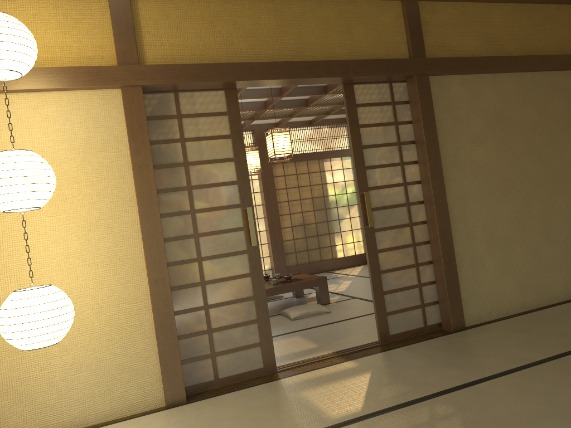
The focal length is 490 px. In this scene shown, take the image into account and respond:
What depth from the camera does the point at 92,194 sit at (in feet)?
11.0

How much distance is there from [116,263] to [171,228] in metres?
0.47

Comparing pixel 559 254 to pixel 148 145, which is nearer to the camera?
pixel 148 145

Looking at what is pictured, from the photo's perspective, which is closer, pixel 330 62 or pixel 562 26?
pixel 330 62

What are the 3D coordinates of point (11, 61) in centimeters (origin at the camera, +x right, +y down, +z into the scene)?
(-139, -77, 251)

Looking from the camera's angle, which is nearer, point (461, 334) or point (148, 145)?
point (148, 145)

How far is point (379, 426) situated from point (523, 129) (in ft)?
11.0

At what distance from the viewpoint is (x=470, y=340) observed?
3.89 metres

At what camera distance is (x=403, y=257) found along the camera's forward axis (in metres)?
4.31

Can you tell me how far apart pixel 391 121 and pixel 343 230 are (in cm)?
572

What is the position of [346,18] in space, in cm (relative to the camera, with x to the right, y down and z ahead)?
(51, -162, 410)

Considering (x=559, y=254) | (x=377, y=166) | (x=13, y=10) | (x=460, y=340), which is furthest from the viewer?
(x=559, y=254)

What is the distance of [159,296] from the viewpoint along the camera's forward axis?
3406 millimetres

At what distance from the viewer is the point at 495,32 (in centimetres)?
464

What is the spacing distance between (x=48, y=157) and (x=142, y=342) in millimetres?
1388

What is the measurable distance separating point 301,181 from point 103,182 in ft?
21.4

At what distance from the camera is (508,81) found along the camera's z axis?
4.67 m

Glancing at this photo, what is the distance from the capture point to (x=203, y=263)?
3704 mm

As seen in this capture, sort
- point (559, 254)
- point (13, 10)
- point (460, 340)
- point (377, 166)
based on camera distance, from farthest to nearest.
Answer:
1. point (559, 254)
2. point (377, 166)
3. point (460, 340)
4. point (13, 10)

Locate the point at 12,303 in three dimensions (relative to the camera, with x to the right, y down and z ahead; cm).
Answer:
(-135, 44, 245)

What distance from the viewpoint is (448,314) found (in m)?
4.26

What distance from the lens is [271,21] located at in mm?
3864

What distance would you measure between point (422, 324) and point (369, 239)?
909mm
